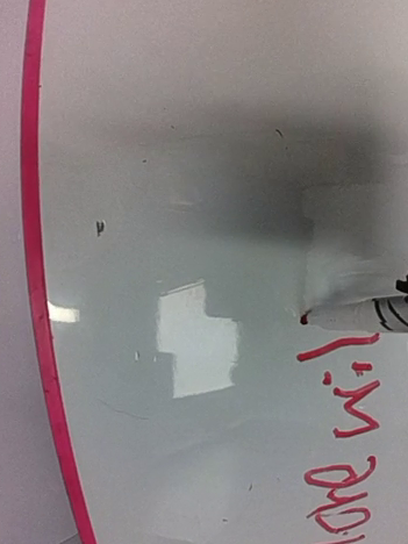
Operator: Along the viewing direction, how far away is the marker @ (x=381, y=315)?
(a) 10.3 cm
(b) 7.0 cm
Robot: a
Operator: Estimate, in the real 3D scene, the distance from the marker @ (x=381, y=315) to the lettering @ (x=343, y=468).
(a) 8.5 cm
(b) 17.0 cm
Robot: a
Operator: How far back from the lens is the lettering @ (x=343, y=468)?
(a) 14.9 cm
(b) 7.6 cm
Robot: a
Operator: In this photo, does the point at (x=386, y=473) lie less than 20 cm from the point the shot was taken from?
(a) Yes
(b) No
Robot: a
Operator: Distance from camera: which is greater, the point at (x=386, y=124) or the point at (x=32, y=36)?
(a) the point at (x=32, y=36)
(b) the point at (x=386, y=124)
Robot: b
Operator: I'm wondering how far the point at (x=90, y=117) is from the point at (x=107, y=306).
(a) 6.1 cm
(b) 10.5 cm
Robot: a
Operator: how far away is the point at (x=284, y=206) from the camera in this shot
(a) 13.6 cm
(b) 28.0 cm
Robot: a
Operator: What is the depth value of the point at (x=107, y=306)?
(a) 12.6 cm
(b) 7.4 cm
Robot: a
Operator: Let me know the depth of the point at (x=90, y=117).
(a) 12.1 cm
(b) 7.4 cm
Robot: a
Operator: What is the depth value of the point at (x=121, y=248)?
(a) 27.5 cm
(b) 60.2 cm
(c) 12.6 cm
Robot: c
